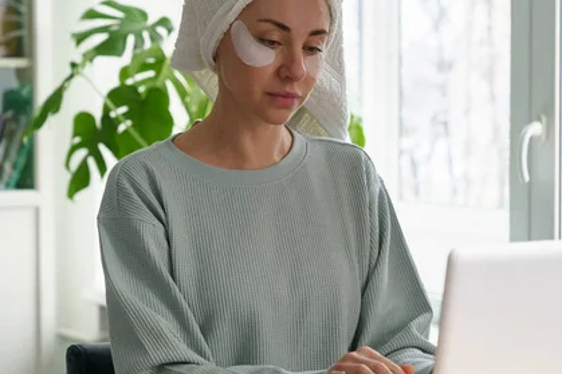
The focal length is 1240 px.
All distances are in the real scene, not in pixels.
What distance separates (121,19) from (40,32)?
15.1 inches

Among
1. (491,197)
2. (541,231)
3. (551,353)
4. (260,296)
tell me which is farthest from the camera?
(491,197)

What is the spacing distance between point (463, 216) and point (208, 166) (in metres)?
1.83

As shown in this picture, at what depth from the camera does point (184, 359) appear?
62.3 inches

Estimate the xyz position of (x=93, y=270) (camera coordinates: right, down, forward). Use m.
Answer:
(-0.59, 0.26, 3.90)

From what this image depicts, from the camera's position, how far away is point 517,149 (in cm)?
282

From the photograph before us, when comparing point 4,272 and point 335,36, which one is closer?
point 335,36

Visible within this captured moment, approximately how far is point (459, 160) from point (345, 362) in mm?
2101

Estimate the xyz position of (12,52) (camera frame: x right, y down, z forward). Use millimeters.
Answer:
(-798, -399, 3678)

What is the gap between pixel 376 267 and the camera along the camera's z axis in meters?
1.82

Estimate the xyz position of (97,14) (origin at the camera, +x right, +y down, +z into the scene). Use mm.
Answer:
(-495, -466, 3329)

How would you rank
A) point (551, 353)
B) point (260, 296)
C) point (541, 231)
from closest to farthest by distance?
point (551, 353) → point (260, 296) → point (541, 231)

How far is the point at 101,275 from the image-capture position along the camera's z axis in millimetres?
3942

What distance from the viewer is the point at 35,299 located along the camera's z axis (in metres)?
3.70

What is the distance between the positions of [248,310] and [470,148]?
1865mm

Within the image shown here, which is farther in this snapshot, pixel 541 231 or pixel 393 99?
pixel 393 99

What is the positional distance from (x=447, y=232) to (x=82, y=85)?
119cm

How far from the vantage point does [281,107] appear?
1735 millimetres

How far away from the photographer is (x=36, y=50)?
363cm

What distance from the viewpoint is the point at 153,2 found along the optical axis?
156 inches

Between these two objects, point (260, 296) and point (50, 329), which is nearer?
point (260, 296)

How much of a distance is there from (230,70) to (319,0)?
0.16 meters

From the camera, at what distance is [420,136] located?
12.0 feet
